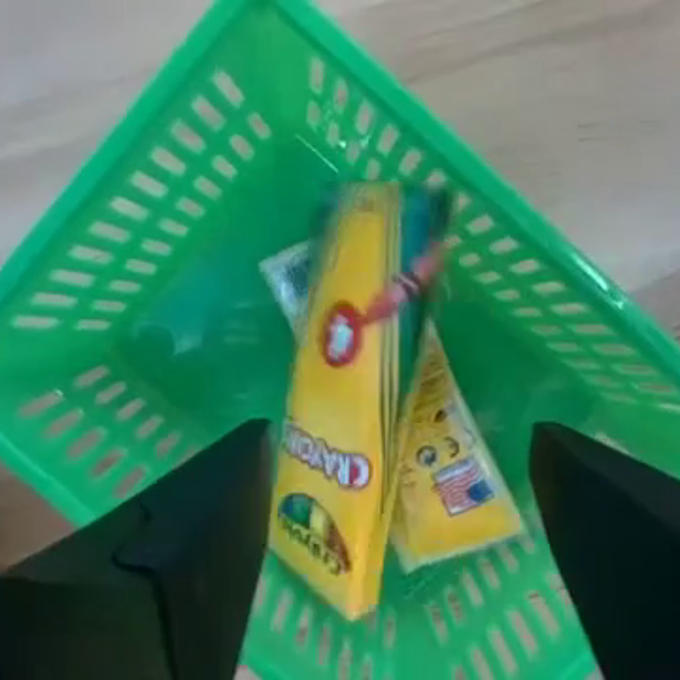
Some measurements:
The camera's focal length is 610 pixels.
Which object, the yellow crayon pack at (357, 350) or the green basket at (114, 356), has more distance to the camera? the green basket
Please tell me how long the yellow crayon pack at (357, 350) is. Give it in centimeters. 9.2 centimeters
